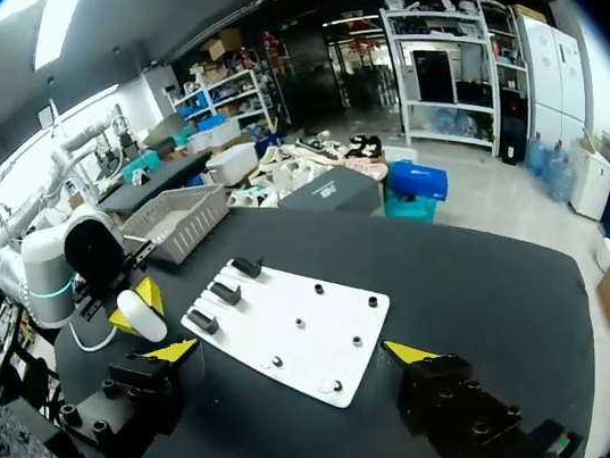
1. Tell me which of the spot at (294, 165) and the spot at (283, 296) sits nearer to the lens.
the spot at (283, 296)
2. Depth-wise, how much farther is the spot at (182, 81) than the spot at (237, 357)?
around 147 in
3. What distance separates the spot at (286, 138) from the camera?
around 145 in
